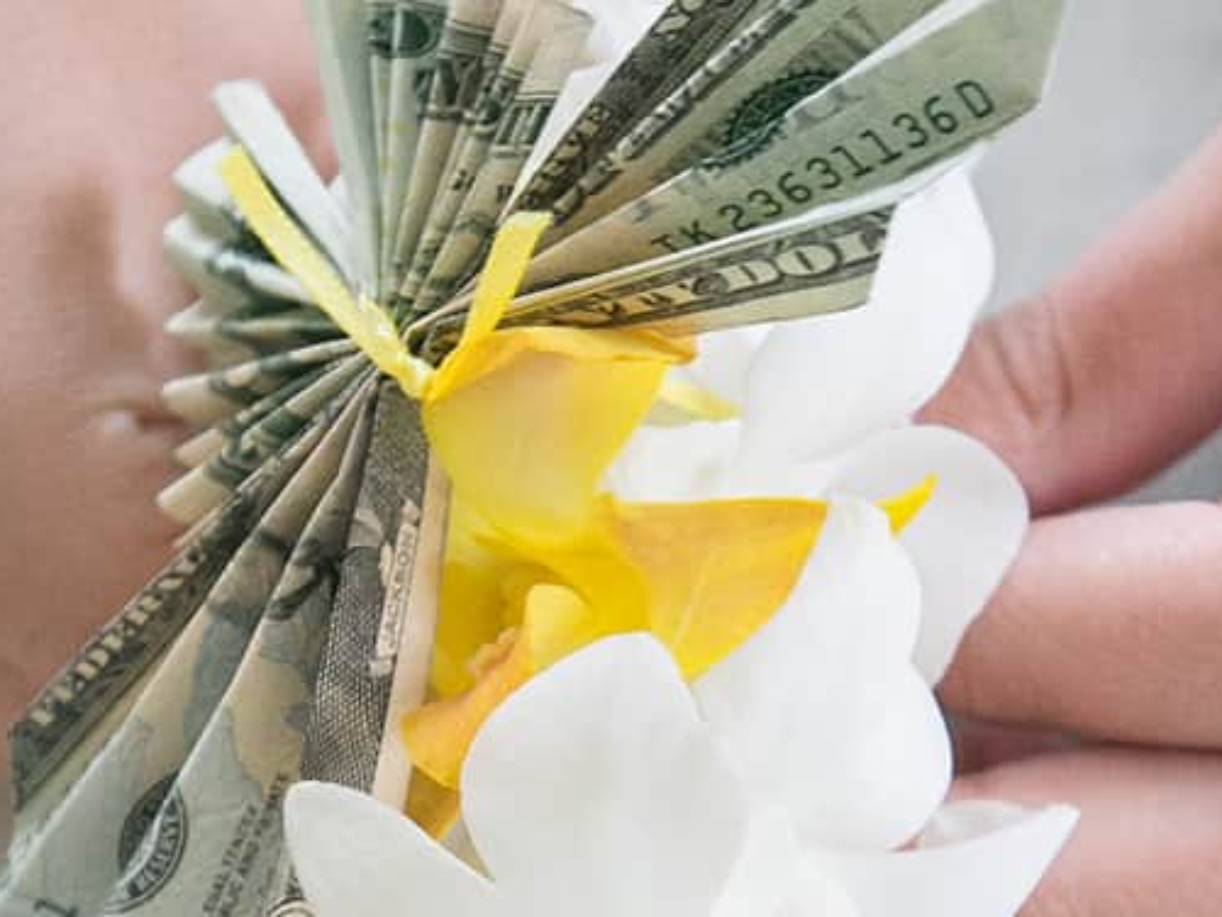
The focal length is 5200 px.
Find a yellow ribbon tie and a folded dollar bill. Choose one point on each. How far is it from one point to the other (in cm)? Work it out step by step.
Yellow ribbon tie: at (367, 306), depth ~ 40.7 cm
Folded dollar bill: at (430, 271), depth ~ 40.8 cm
Gap in the image plane ~ 0.6 cm
Depth gap = 40.8 - 40.7 = 0.1 cm
Total distance = sqrt(gap in the image plane**2 + depth gap**2) = sqrt(0.6**2 + 0.1**2) = 0.6 cm
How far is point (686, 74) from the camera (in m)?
0.39
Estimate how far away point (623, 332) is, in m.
0.40
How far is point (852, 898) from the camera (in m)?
0.41
